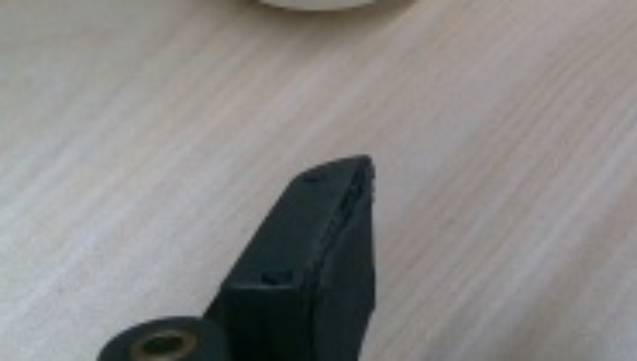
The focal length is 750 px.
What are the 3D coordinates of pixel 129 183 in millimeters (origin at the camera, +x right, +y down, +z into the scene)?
(-33, 1, 142)

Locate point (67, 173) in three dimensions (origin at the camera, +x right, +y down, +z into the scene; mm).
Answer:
(-43, -1, 144)

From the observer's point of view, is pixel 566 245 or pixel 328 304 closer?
pixel 328 304

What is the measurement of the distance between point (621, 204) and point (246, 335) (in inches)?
3.43

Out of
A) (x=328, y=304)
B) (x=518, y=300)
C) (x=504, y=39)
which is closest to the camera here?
(x=328, y=304)

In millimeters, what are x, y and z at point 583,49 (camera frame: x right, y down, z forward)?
(56, -28, 151)

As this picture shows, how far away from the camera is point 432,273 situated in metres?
0.130

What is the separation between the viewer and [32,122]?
150 mm

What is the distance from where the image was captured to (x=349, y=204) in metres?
0.091

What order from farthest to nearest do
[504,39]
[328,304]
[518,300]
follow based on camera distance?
[504,39]
[518,300]
[328,304]

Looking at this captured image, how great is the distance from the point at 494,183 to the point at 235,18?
0.063m

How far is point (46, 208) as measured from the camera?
5.57 inches

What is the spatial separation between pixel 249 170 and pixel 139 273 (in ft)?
0.085

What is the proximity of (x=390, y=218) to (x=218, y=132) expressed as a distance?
0.037 metres

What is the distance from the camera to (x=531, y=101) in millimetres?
145

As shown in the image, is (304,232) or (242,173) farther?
(242,173)

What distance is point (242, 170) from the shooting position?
0.142 m

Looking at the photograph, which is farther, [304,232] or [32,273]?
[32,273]

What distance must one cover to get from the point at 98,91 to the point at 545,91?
87 millimetres

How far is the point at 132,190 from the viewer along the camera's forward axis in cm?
14.2

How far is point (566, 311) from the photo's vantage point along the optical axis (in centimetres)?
12.5

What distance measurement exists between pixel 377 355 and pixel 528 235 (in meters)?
0.035

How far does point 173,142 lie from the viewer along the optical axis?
14.6 centimetres
